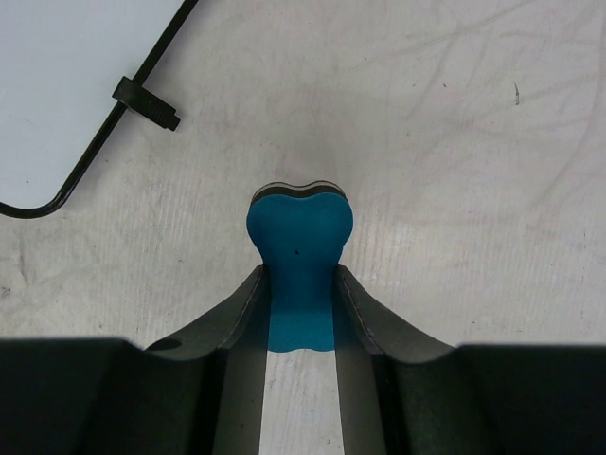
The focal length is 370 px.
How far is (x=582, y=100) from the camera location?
0.778ft

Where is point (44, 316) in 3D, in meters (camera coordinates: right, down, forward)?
(-0.174, 0.056, 0.245)

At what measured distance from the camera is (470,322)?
0.778ft

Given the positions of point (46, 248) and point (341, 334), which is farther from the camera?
point (46, 248)

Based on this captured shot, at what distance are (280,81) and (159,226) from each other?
12.2 centimetres

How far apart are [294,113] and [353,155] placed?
0.047m

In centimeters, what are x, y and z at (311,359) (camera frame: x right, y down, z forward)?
(0.5, 8.3, 24.1)

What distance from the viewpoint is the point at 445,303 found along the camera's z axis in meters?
0.237

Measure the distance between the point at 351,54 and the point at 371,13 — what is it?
2.9 centimetres

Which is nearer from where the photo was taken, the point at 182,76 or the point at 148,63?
the point at 148,63

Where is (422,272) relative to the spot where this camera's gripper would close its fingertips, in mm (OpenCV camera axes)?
(77, 8, 87)

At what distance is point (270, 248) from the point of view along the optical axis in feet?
0.448

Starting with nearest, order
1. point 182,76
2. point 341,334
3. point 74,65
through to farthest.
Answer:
point 341,334, point 74,65, point 182,76

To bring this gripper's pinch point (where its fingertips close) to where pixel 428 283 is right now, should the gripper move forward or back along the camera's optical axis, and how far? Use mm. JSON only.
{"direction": "forward", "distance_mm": 87}

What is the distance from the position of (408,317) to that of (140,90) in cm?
20.9

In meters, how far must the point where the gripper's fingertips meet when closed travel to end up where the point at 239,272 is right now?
0.099

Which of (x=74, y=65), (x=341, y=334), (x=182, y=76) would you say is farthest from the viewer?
(x=182, y=76)

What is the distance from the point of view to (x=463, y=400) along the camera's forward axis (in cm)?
3.4

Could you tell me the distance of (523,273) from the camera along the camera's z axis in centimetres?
23.6

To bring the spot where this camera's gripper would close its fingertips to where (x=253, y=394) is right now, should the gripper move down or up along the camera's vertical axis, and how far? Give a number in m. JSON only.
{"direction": "down", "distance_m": 0.022}

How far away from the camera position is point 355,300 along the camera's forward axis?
0.104m

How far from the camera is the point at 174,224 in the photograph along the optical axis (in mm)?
240

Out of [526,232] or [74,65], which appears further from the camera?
[526,232]

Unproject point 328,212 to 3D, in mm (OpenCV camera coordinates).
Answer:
(9, -7, 134)

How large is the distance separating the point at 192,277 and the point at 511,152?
0.223 meters

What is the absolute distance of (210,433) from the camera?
0.061 metres

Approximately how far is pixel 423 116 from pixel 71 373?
0.244 metres
